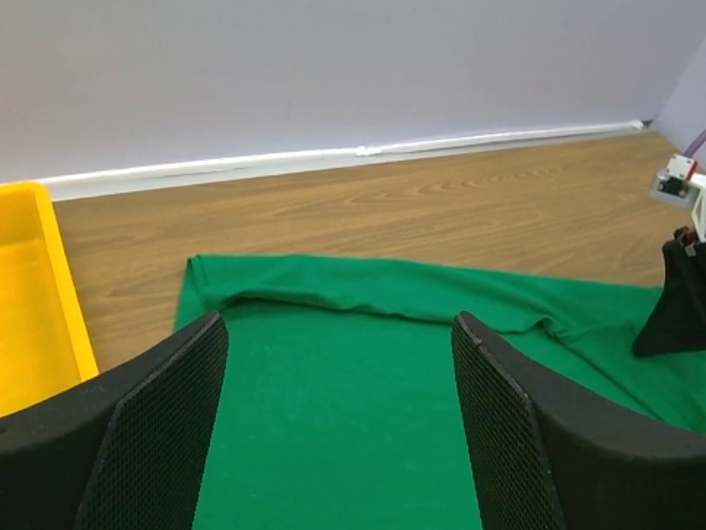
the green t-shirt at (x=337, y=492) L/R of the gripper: left
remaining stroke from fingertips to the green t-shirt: 5cm
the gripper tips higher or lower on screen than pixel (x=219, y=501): higher
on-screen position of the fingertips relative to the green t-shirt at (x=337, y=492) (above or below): above
